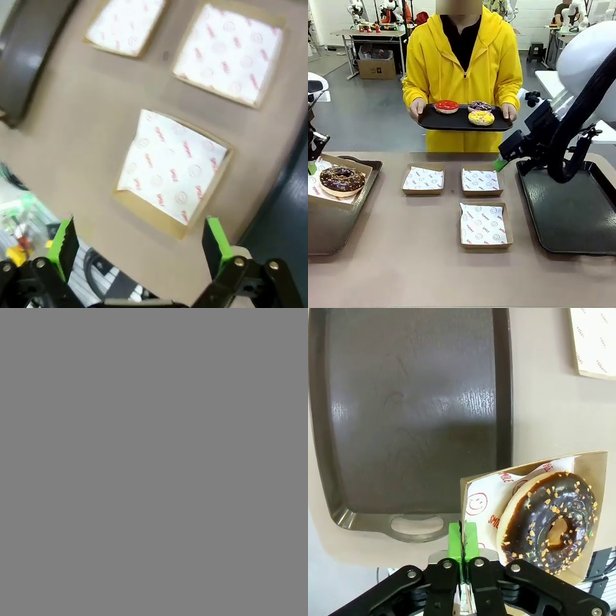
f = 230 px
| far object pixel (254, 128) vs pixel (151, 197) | pixel (151, 197) |
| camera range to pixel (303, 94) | 27 centimeters |
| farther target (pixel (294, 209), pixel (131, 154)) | pixel (131, 154) |
